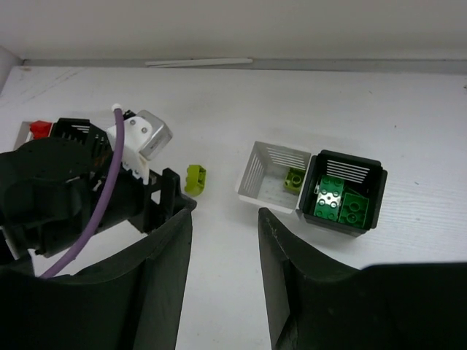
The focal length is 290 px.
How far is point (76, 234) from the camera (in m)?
0.28
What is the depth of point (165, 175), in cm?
33.7
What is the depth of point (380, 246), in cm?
39.6
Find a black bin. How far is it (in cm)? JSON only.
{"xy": [344, 185], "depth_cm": 40.6}
